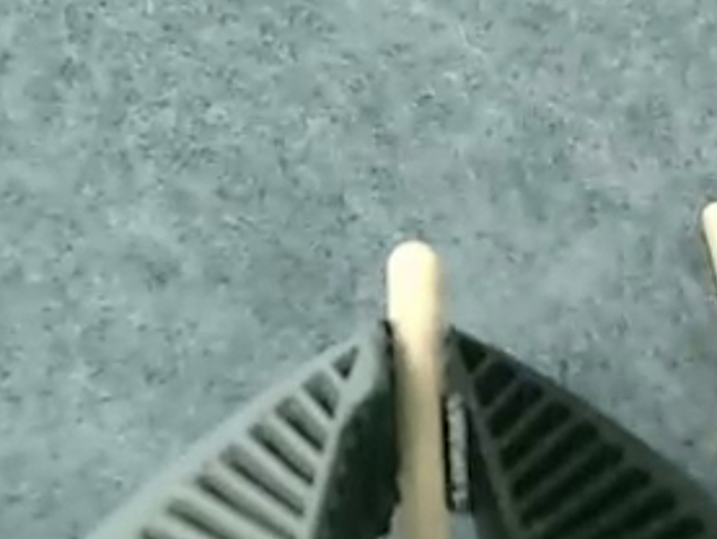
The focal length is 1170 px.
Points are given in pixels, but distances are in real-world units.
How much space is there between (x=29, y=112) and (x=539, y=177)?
0.082 meters

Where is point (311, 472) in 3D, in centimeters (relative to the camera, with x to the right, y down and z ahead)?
(-0.4, 1.8, 10.6)

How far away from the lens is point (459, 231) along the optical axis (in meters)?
0.193

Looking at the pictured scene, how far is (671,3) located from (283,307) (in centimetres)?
9.5

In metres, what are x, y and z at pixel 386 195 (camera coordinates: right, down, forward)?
(0.005, -0.012, 0.194)

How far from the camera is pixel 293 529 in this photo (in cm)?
9.9

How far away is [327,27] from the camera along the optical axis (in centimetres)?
20.3

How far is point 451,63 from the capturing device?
8.03 inches

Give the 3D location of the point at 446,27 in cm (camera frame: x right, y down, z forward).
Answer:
(1.5, -4.3, 20.7)

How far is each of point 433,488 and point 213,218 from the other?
71mm

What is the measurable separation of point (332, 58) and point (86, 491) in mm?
79

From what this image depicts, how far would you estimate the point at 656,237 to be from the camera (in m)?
0.197

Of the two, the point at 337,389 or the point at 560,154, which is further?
the point at 560,154

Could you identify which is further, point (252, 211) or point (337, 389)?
point (252, 211)

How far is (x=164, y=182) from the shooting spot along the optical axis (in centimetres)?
19.1

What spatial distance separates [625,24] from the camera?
21.2 centimetres

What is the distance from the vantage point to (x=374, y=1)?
20.7cm

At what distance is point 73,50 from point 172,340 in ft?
0.169

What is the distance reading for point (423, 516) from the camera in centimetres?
13.6

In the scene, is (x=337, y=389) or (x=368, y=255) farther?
(x=368, y=255)

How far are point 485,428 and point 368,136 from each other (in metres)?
0.093
